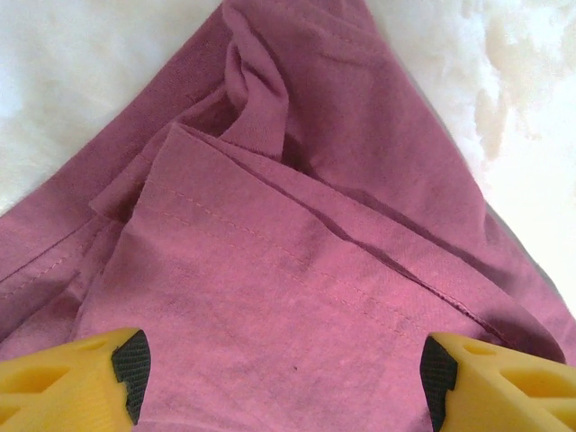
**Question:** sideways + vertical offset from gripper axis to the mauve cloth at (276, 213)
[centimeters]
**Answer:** 0.3 cm to the left; 1.7 cm up.

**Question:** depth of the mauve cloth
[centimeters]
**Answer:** 12.9 cm.

